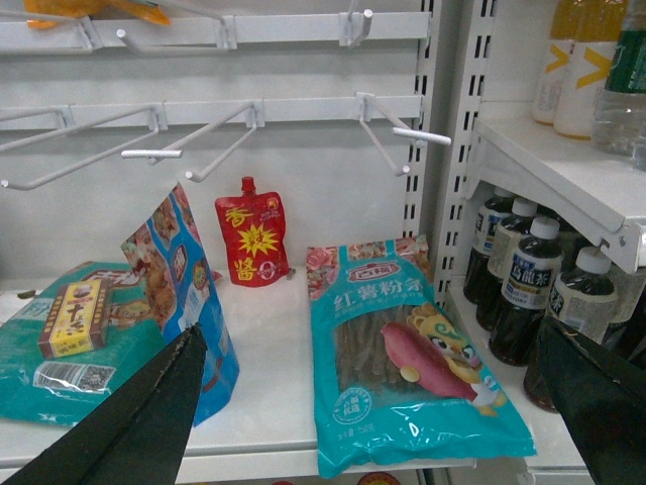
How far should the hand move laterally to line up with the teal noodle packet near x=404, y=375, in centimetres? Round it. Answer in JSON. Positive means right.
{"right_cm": 7}
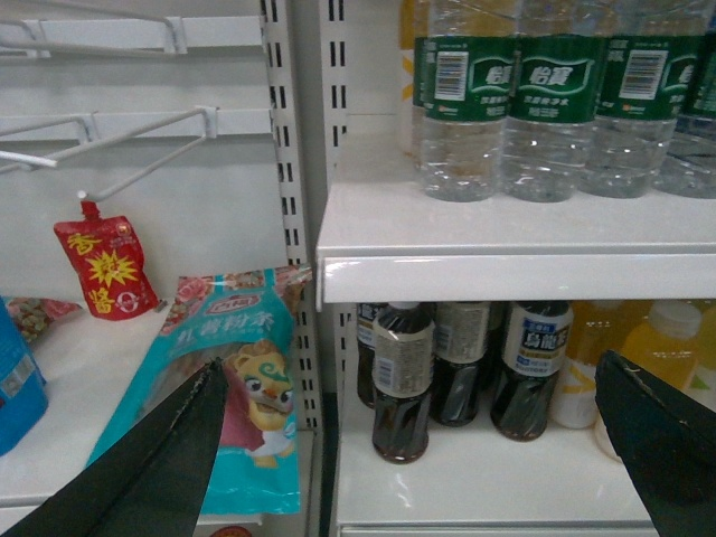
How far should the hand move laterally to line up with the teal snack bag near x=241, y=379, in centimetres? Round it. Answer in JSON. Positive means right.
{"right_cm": -14}
